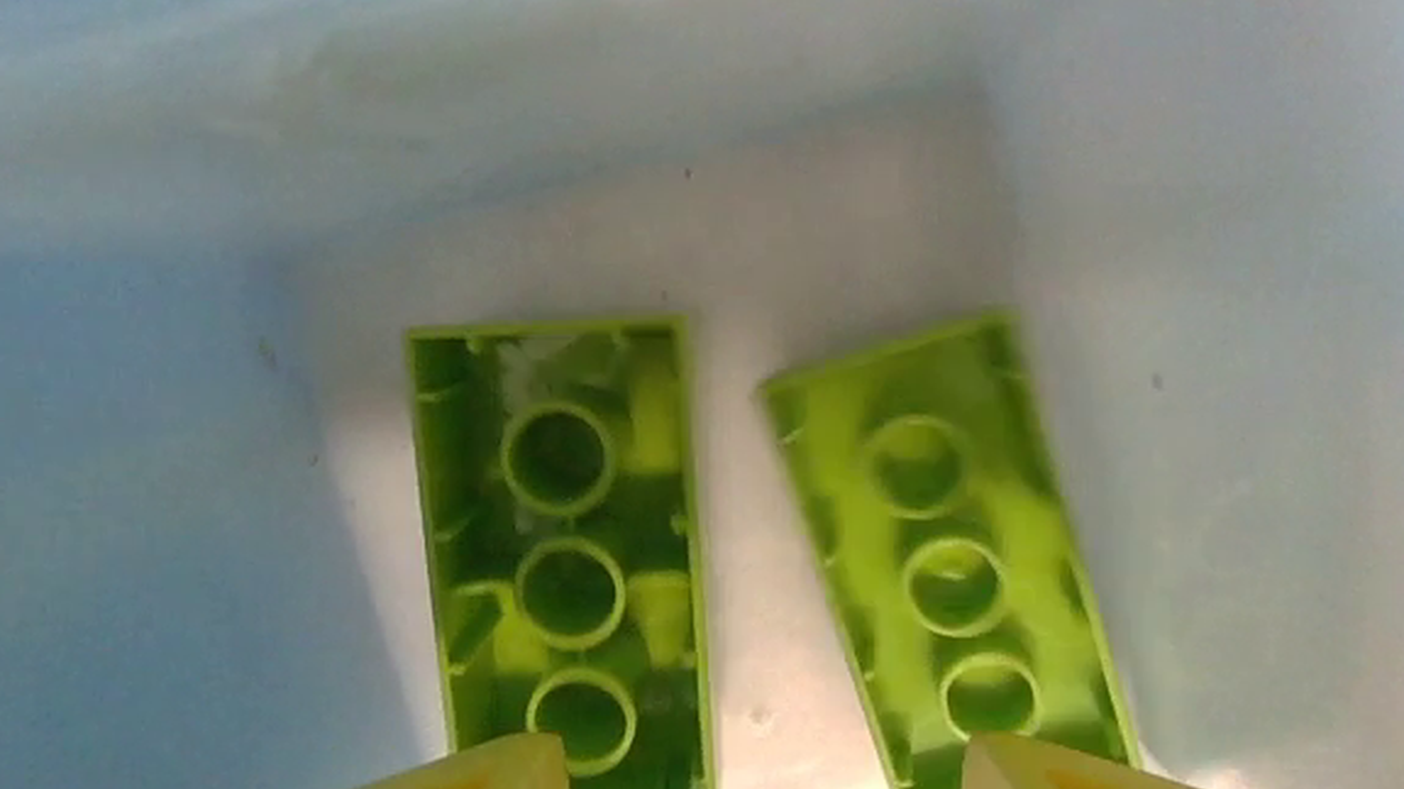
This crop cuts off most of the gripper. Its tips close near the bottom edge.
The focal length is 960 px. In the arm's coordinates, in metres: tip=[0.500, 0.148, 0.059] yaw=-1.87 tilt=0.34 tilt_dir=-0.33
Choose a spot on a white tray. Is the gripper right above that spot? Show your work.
White tray: at (1236, 199)
Going straight down, the gripper lands at: (760, 632)
Offset right in the picture ≈ 0.065 m
Offset up in the picture ≈ 0.060 m
Picture right, in the arm's axes = (cos(yaw), sin(yaw)) = (cos(-1.87), sin(-1.87)) = (-0.295, -0.956)
Picture up, in the arm's axes = (-sin(yaw), cos(yaw)) = (0.956, -0.295)
Move = offset right × picture right + offset up × picture up = 0.065 × (-0.295, -0.956) + 0.060 × (0.956, -0.295) = (0.038, -0.080) m
Goal = tip + move = (0.500, 0.148) + (0.038, -0.080) = (0.538, 0.068) m
Distance to move = √(0.038² + (-0.080)²) = 0.089 m
Lined up (within 0.02 m)? 0.089 ≥ 0.02, so no
